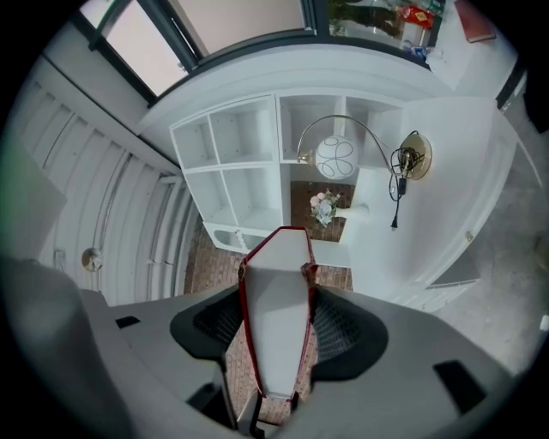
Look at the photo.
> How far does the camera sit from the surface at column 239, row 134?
Approximately 77.2 centimeters
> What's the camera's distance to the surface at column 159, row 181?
Approximately 136.6 centimeters
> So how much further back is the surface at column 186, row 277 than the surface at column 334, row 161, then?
Approximately 114.6 centimeters
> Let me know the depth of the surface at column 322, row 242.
Approximately 112.4 centimeters
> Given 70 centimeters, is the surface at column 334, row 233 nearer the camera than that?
No
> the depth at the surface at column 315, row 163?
Approximately 40.5 centimeters
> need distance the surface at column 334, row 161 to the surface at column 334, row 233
Approximately 101.3 centimeters
